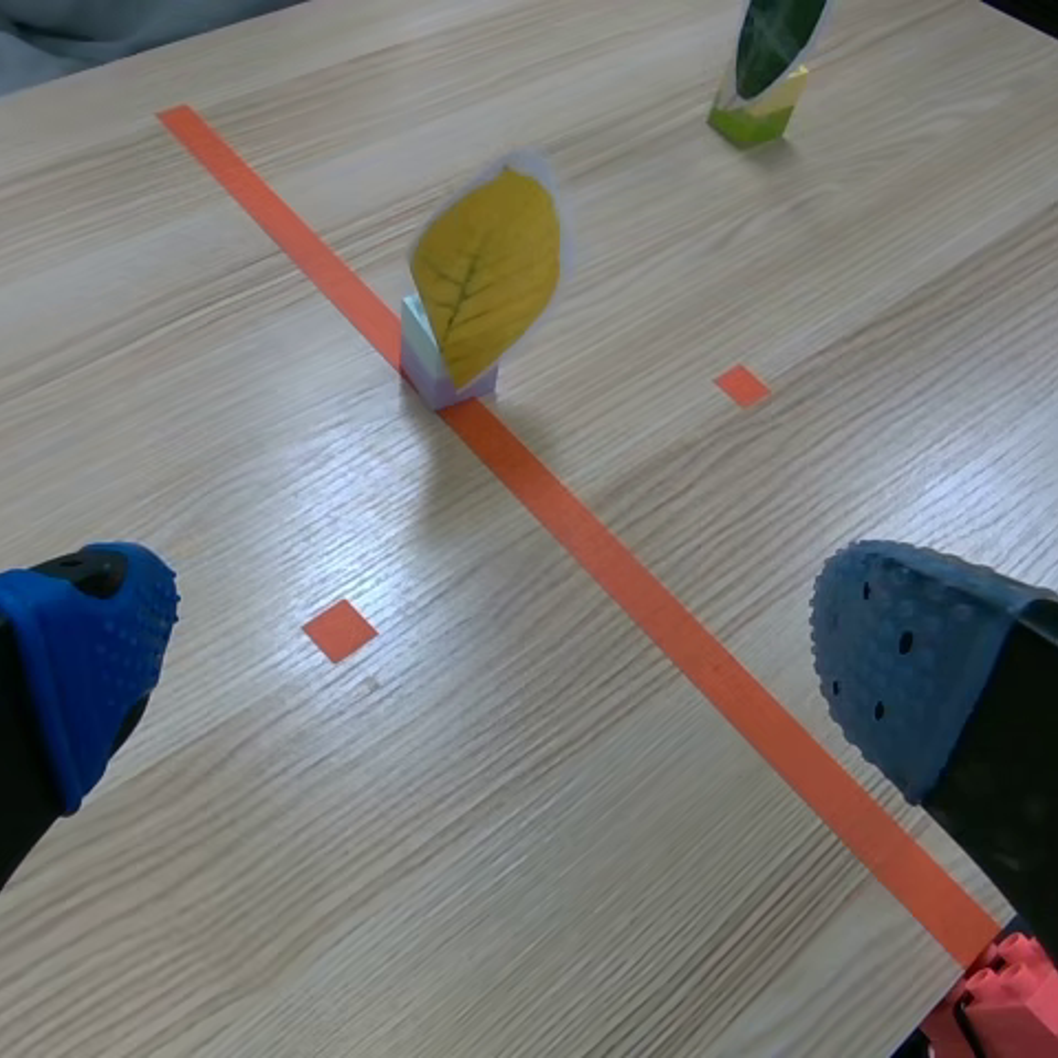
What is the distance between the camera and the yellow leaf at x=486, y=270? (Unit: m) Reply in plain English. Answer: Its depth is about 0.313 metres.
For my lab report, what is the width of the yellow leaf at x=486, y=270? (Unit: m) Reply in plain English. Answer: I'd estimate 0.065 metres.
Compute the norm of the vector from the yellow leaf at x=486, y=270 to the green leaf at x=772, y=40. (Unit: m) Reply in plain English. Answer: Around 0.267 metres.
